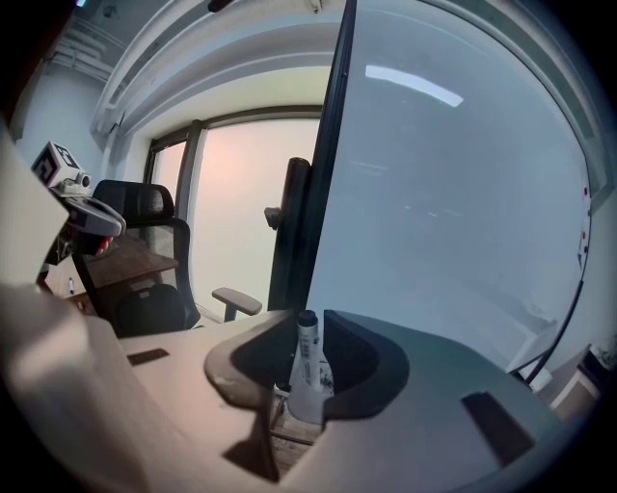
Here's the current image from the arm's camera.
### In this image, which is closer: the surface at 197,228 or the surface at 359,190?
the surface at 359,190

### At which pixel can you see the dark cap, and how far away, in centimetres?
308,317, 9.8 cm

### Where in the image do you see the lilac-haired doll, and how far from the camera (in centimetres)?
I can't find the lilac-haired doll in this picture.

